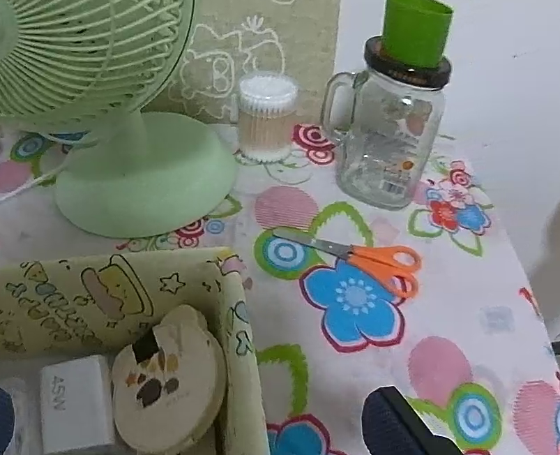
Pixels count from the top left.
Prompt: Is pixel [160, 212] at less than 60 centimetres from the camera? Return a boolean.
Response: True

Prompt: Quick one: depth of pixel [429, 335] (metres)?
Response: Maybe 0.304 metres.

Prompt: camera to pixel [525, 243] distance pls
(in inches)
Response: Pixel [525, 243] sits about 27.1 inches away.

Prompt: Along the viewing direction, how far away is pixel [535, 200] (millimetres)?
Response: Roughly 617 millimetres from the viewpoint.

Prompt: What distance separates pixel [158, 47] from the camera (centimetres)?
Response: The depth is 20.9 centimetres.

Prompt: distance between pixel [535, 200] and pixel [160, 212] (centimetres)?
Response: It's about 59.1 centimetres.

